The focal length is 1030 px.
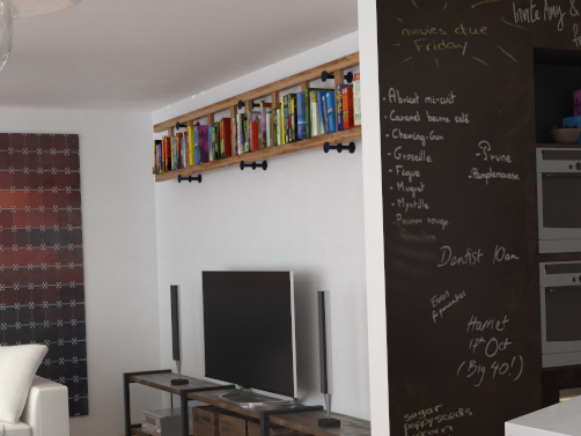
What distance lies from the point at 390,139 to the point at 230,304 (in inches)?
94.1

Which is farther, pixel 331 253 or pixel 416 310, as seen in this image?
pixel 331 253

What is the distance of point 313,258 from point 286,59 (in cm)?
119

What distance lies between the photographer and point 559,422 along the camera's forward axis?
2898 mm

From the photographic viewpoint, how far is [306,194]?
5.88m

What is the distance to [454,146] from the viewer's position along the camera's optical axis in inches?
173

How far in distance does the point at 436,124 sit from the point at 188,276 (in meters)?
3.45

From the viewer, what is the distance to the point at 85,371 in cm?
765

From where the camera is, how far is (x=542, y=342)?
4.58 meters

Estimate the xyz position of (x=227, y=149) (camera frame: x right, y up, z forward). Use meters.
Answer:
(-0.39, 0.42, 6.41)

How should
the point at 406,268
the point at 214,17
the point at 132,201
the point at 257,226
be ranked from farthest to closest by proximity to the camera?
the point at 132,201
the point at 257,226
the point at 214,17
the point at 406,268

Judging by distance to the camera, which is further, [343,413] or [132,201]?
[132,201]

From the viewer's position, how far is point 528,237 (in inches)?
180

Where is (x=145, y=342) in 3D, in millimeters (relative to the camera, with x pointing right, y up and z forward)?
(-1131, -973, 7907)

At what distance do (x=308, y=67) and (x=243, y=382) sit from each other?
6.28ft

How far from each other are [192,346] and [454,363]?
335 cm

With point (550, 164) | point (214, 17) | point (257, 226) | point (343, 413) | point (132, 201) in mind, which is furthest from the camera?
point (132, 201)

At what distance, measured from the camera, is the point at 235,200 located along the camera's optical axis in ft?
22.0

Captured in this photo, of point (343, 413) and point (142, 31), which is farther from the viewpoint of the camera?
point (343, 413)

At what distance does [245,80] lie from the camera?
6.55m

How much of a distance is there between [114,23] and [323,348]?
6.26 ft

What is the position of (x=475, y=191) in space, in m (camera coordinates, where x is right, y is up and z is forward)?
(0.78, 0.11, 4.44)

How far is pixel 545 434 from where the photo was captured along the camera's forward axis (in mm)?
2813
